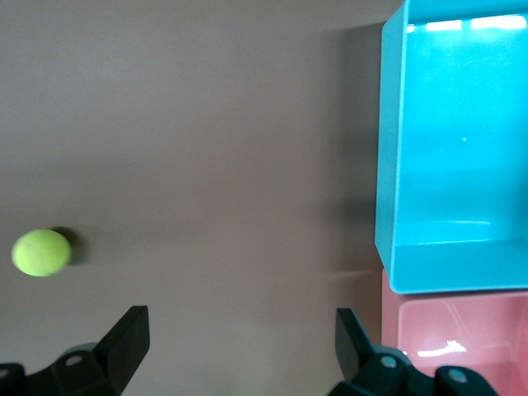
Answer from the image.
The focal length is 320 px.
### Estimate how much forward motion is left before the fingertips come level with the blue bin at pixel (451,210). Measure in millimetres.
about 282 millimetres

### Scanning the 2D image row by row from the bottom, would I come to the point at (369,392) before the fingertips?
yes

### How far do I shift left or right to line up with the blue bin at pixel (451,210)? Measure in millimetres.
274 millimetres to the right

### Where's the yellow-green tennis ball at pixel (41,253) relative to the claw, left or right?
left

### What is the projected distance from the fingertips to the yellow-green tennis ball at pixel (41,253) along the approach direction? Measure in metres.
about 0.268 metres

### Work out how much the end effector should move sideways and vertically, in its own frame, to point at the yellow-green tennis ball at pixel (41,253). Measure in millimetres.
294 millimetres to the left and 46 millimetres down

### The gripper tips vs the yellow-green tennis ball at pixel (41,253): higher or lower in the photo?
lower

